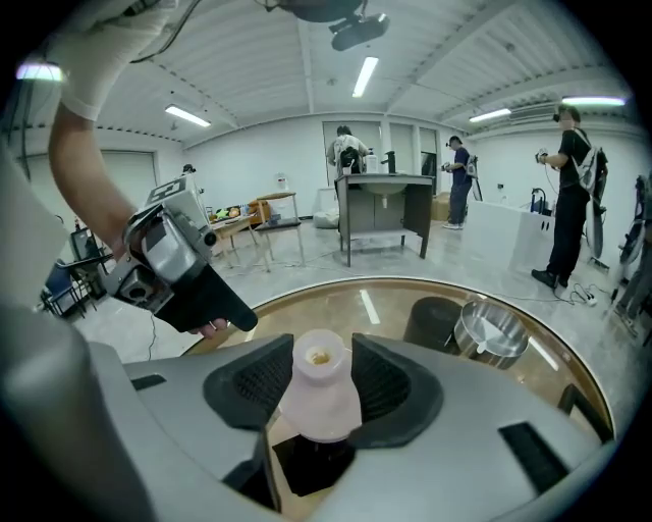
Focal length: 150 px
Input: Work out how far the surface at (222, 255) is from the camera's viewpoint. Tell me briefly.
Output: From the viewpoint of this photo, the surface at (222, 255) is 2.06 meters away.
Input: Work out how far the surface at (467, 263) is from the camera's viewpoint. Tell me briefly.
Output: From the viewpoint of this photo, the surface at (467, 263) is 1.17 meters away.
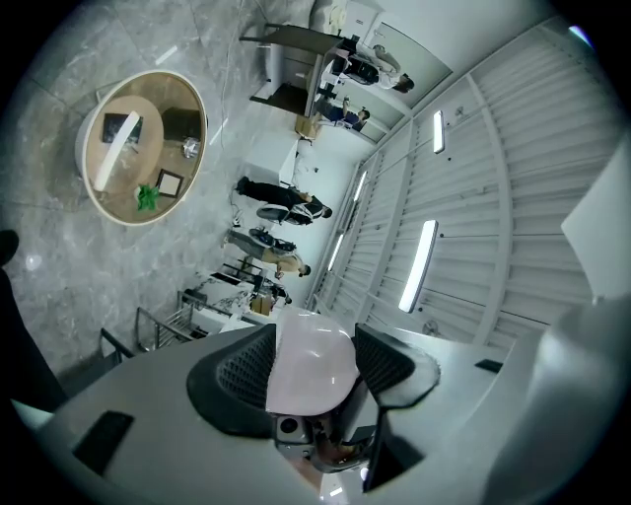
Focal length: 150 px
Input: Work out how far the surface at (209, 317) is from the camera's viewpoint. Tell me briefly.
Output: From the viewpoint of this photo, the surface at (209, 317) is 1.64 meters away.
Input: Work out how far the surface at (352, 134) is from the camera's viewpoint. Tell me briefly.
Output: From the viewpoint of this photo, the surface at (352, 134) is 4.41 meters away.
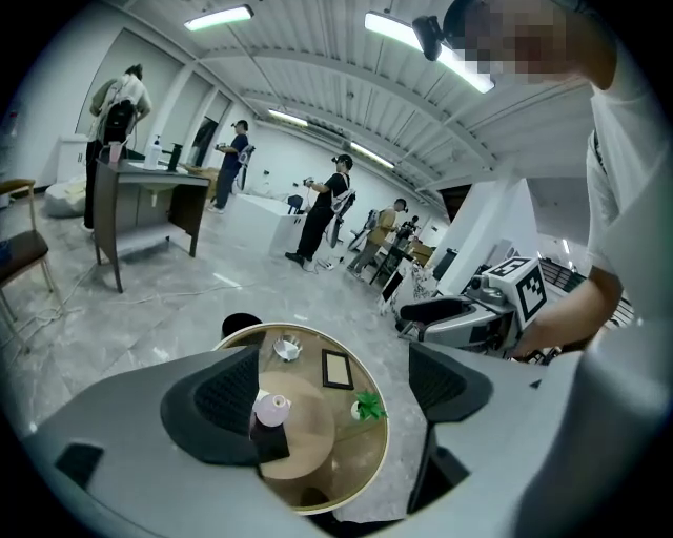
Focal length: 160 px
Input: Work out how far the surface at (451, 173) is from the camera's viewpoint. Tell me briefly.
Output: From the viewpoint of this photo, the surface at (451, 173) is 2.65 meters away.
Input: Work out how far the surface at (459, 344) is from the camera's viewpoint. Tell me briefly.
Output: From the viewpoint of this photo, the surface at (459, 344) is 0.13 meters away.
